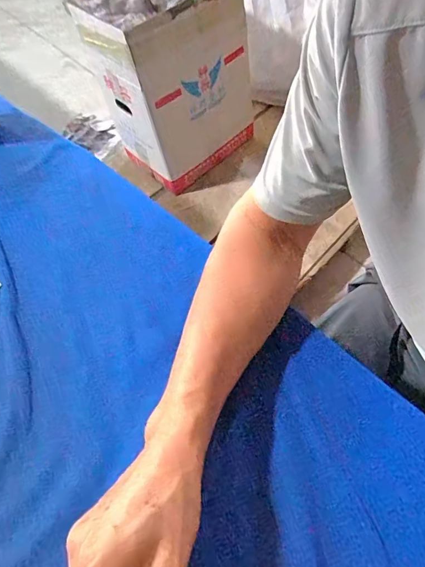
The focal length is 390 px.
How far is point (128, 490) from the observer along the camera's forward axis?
0.279 metres

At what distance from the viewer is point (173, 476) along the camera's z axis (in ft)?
0.922

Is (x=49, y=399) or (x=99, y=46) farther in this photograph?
(x=99, y=46)

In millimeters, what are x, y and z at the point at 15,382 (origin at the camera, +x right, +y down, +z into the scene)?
(-196, 98, 406)

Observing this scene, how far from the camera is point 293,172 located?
0.314m

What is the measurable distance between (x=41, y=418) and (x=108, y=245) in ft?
0.680

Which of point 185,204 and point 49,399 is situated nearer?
point 49,399

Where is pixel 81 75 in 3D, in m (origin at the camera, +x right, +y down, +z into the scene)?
(-0.750, -1.195, 2.230)

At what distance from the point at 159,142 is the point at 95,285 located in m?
0.820

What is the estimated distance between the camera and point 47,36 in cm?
237.2

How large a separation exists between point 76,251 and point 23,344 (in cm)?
12.6

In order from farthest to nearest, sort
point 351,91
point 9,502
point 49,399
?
point 49,399, point 9,502, point 351,91

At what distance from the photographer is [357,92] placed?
243 millimetres

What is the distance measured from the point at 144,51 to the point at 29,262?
0.685 meters

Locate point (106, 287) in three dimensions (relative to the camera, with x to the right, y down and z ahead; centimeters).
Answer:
(-12.5, 0.4, 47.4)

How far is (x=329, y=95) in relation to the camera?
264mm

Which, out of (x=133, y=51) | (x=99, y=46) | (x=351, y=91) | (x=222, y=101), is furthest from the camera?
(x=222, y=101)

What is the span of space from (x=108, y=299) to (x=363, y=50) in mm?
357

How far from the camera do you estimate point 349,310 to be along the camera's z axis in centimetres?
50.9

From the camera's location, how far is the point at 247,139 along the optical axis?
1381 mm

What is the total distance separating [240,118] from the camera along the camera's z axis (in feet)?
4.521

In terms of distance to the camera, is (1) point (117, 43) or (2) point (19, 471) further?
(1) point (117, 43)

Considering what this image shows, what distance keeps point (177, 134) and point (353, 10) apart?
1025 millimetres
